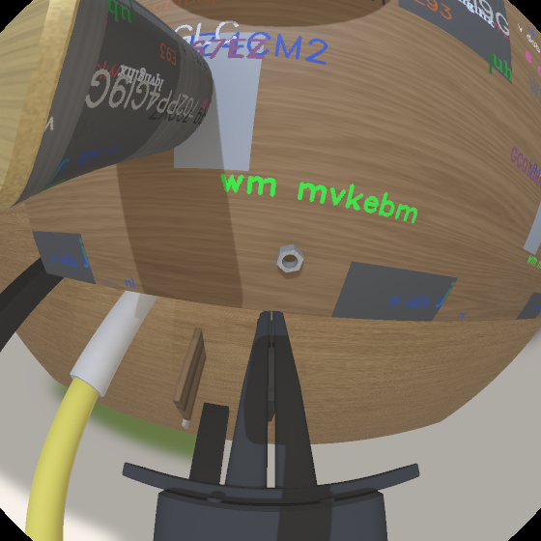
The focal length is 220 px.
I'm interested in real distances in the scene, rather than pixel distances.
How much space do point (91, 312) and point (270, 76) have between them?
205.7 centimetres

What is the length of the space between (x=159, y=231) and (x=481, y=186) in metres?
0.253

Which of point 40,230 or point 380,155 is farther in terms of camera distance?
point 40,230

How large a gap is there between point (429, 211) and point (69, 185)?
284mm

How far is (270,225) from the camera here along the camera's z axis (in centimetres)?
14.3

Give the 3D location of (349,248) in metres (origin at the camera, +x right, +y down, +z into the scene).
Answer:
(0.055, -0.015, 0.150)

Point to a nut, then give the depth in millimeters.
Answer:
(293, 264), 154 millimeters

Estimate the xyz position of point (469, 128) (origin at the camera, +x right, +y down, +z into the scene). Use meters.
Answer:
(0.143, -0.102, 0.090)

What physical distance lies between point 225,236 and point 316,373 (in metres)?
1.802

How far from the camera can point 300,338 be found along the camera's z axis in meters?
1.427

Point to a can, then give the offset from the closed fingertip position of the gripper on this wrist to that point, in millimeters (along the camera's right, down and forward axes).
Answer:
(111, 111), offset (-42, -65, -84)

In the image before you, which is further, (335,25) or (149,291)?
(149,291)

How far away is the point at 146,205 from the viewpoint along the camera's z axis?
0.136m

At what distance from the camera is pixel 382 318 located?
0.615 feet

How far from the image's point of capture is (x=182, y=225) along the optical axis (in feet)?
0.474

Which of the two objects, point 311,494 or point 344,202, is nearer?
point 311,494

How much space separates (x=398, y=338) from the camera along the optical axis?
1437 millimetres

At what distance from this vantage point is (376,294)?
0.172 metres

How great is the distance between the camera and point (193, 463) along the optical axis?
1.517 m
